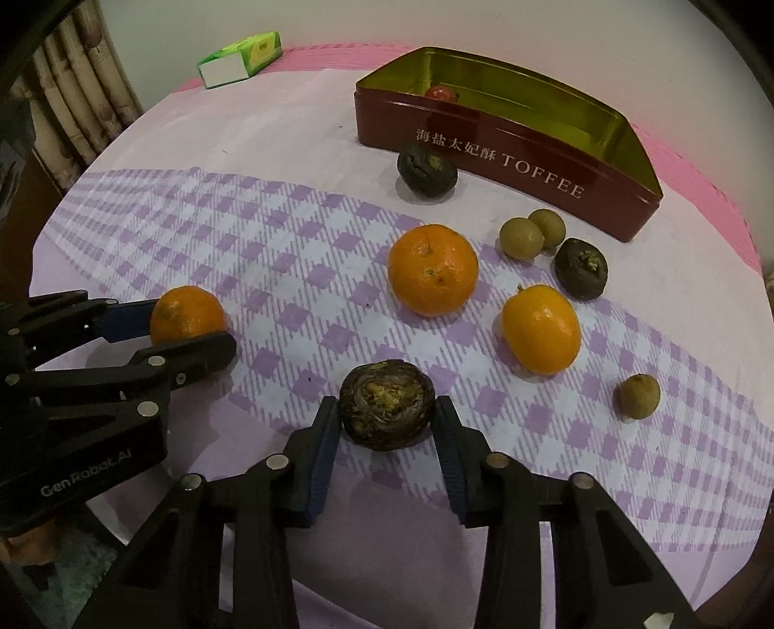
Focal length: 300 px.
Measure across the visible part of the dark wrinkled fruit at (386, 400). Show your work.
Physical span ≈ 3.5 cm
Endpoints: (378, 362), (396, 449)
Span in the image = sqrt((396 - 378)^2 + (449 - 362)^2) = 89 px
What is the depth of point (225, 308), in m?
0.149
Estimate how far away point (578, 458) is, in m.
0.113
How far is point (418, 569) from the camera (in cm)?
9.8
